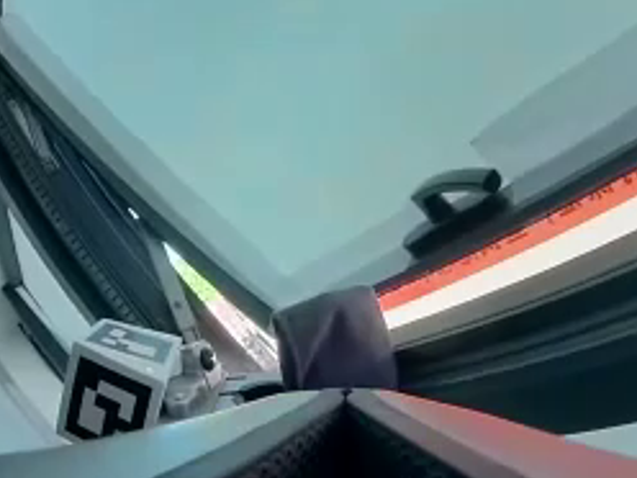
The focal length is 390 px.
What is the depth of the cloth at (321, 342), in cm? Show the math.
Actual size ≈ 7.7 cm
Edge pixels: (277, 348), (390, 335)
Size in pixels = √((390 − 277)² + (348 − 335)²) = 114 px
Depth = focal length × actual size / size in pixels = 390 × 7.7 / 114 = 26.3 cm
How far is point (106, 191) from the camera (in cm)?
56.5
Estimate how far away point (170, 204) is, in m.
0.593
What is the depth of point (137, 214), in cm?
57.6
